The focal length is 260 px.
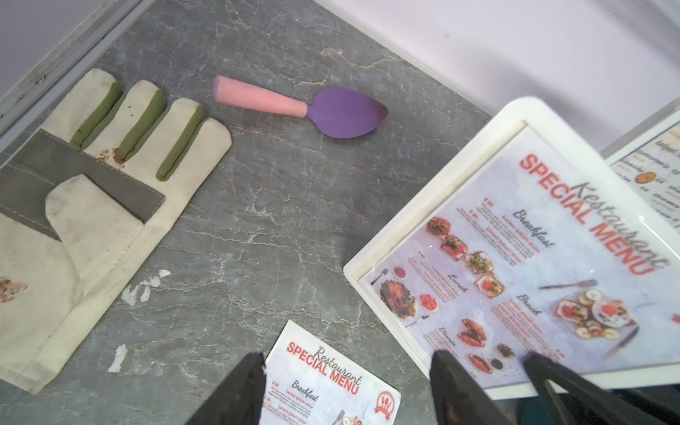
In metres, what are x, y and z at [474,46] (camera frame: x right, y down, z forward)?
(0.213, -0.246, 0.422)

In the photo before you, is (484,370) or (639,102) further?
(639,102)

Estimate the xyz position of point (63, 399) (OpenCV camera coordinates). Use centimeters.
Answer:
(-21.0, 13.3, 20.0)

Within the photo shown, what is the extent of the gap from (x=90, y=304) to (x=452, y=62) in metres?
0.55

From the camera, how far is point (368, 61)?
0.41m

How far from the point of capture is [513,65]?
42.6 centimetres

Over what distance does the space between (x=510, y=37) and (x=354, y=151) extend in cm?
29.4

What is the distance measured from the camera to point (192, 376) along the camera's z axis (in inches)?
8.96

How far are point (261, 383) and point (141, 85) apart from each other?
1.018 ft

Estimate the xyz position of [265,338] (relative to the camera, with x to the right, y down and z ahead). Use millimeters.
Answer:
(-72, 114, 253)

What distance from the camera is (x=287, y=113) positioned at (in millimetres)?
322

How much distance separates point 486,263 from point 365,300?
0.13 metres

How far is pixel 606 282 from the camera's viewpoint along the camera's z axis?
5.80 inches

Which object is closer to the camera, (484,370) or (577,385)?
(577,385)

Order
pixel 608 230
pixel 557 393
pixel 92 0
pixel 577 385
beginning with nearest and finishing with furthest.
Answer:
pixel 608 230, pixel 577 385, pixel 557 393, pixel 92 0

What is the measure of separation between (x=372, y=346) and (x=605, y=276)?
0.20 metres

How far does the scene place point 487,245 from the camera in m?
0.18

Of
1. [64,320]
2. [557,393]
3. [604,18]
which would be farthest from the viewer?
[604,18]

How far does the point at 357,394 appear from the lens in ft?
0.86

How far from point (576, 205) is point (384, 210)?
8.27 inches

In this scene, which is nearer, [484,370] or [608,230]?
[608,230]

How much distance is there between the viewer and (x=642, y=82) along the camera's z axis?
0.39 m

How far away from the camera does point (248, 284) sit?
26.3cm
